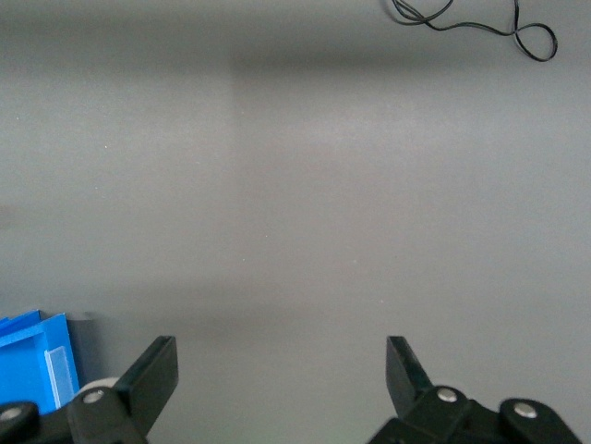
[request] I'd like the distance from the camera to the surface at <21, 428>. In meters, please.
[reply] About 0.094 metres.
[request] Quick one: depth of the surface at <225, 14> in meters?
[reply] About 0.568 metres.
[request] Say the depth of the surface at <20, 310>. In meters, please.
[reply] About 0.621 metres.
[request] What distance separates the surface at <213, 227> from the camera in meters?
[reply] About 0.610 metres.
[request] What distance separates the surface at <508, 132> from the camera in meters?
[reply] About 0.589 metres.
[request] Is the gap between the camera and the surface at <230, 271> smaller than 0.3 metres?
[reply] No.
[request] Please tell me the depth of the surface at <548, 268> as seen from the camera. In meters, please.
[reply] About 0.617 metres.
